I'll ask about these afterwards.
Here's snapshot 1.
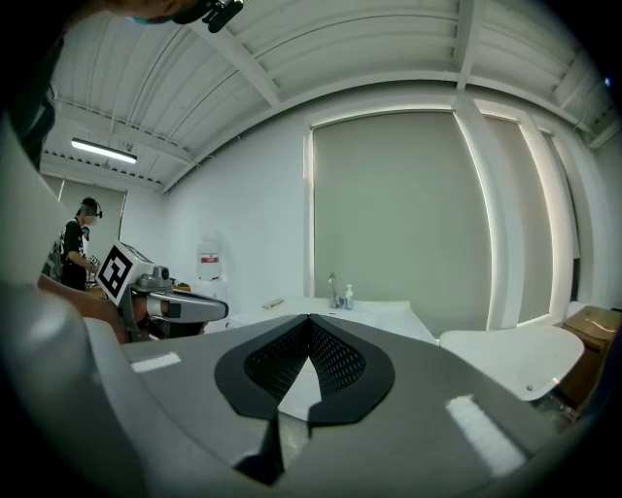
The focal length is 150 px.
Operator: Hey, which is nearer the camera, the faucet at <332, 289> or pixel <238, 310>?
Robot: faucet at <332, 289>
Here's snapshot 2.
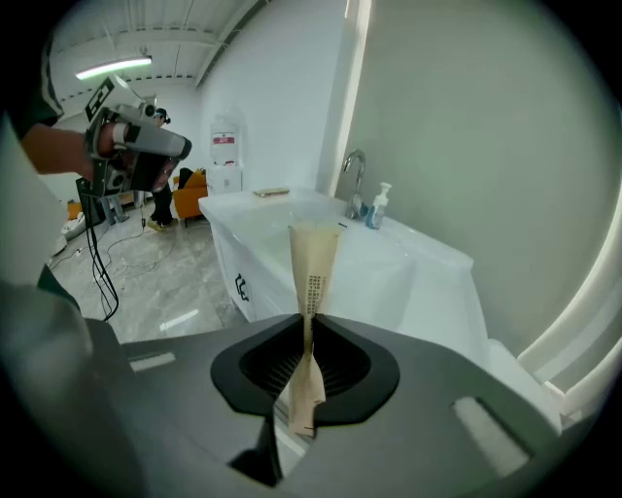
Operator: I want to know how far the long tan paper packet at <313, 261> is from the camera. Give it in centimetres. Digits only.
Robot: 11.2
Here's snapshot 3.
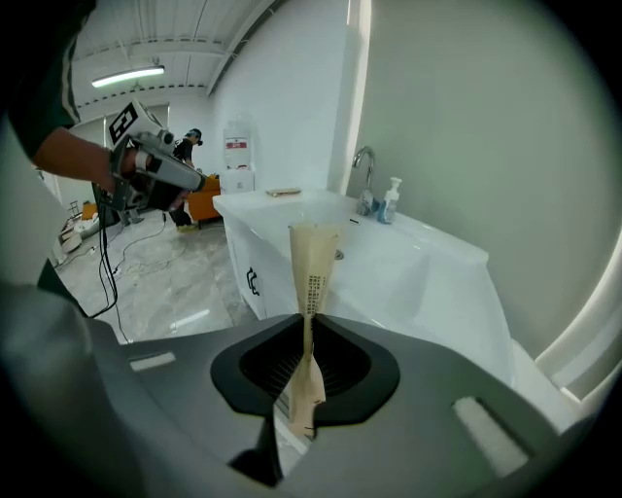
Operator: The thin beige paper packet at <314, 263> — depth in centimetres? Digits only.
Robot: 11.0
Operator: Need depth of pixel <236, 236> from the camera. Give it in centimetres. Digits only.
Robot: 58.6
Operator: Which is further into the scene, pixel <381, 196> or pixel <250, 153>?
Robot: pixel <250, 153>
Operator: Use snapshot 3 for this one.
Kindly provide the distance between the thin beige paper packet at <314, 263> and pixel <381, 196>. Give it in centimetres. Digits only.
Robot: 73.3
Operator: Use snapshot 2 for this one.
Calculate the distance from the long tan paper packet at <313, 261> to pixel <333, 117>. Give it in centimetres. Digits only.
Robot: 78.5
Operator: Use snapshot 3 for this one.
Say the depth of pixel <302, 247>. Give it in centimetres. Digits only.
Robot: 11.4
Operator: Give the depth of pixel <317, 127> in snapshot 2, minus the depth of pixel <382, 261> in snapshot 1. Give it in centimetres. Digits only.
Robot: -45.7
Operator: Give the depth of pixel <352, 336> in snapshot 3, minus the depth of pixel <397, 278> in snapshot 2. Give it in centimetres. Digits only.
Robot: -35.5
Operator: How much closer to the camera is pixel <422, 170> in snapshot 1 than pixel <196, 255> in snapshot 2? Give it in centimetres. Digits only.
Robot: 35.5
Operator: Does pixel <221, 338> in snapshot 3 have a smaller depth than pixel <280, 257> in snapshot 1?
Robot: yes
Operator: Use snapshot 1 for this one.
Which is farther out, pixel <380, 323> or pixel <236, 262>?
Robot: pixel <236, 262>
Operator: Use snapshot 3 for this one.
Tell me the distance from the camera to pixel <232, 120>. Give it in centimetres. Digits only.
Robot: 103.2
